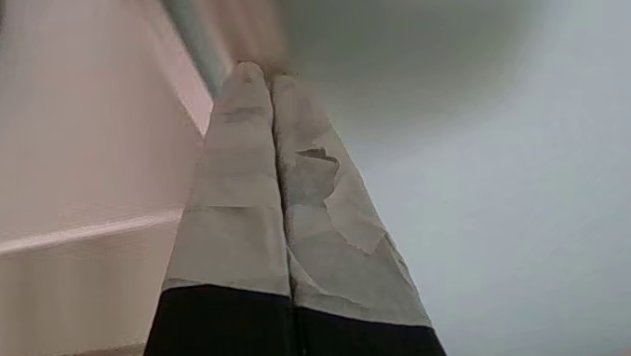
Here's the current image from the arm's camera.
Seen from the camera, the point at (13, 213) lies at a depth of 0.453 meters.
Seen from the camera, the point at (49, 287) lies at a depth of 0.893 meters.
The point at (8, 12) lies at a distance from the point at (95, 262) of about 0.472 meters.
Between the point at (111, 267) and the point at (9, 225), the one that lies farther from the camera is the point at (111, 267).
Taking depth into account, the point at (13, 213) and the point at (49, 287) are 0.492 meters apart.
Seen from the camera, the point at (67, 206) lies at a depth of 0.452 meters.
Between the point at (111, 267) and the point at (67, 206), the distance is 0.477 meters.
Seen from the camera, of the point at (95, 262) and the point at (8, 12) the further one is the point at (95, 262).
